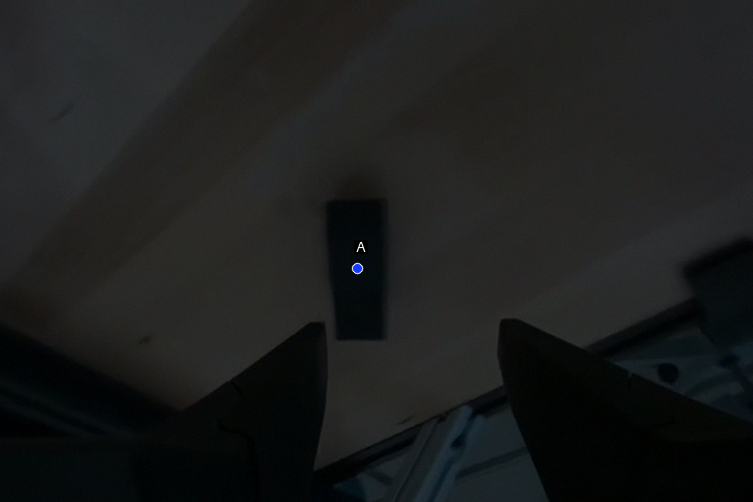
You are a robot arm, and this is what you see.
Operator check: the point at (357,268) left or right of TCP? Left
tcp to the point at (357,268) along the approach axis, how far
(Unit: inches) 2.1 in
